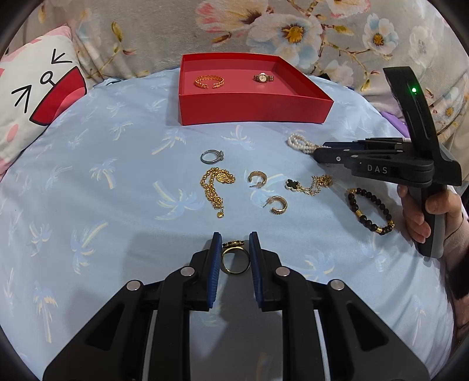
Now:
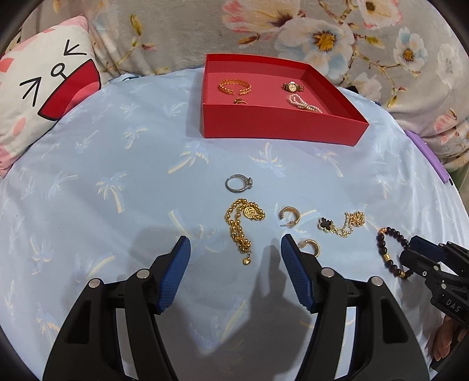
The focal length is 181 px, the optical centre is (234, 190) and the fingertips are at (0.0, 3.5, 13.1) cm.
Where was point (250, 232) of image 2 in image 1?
[222, 192]
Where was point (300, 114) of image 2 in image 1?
[267, 97]
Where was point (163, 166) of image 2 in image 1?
[147, 150]
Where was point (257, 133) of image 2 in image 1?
[229, 117]
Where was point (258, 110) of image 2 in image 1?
[228, 96]
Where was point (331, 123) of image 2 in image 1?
[298, 103]
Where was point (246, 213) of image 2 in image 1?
[219, 178]
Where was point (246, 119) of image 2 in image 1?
[217, 105]
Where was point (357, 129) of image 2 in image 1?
[323, 107]
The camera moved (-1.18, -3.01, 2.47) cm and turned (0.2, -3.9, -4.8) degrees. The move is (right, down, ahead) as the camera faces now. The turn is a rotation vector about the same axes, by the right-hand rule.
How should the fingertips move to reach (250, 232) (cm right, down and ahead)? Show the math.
Same point in image 1: (222, 192)
Lens distortion: small
Corrected for the turn = (222, 192) rotated by (-0.2, 3.9, 4.8) degrees = (234, 192)
Parallax in y = 192 - 232 = -40 px
Pixels from centre = 192 - 190 = 2 px
Depth = (focal length * move down - pixels from centre * move ahead) / parallax = (181 * (-3.01) - 2 * 2.47) / (-40) = (-544.81 - 4.94) / (-40) = -549.75 / (-40) = 13.7 cm
Right of the camera = (x - centre x) * depth / focal length = (250 - 234) * 13.7 / 181 = 1.2 cm
Down from the camera = (y - centre y) * depth / focal length = (232 - 190) * 13.7 / 181 = 3.2 cm
From the fingertips = (right, down, depth) - fingertips = (1.2, 3.2, 13.7) - (0.0, 3.5, 13.1) = (1.2, -0.3, 0.6) cm
Between the fingers? maybe
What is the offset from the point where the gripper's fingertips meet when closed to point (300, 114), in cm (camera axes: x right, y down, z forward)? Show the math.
Same point in image 1: (267, 97)
Lens distortion: too large to triangulate
Estimated depth ≈ 19.1 cm
Right of the camera ≈ 7.8 cm
Down from the camera ≈ -9.0 cm
From the fingertips = (right, down, depth) - fingertips = (7.8, -9.0, 19.1) - (0.0, 3.5, 13.1) = (7.8, -12.5, 6.0) cm
Between the fingers? no
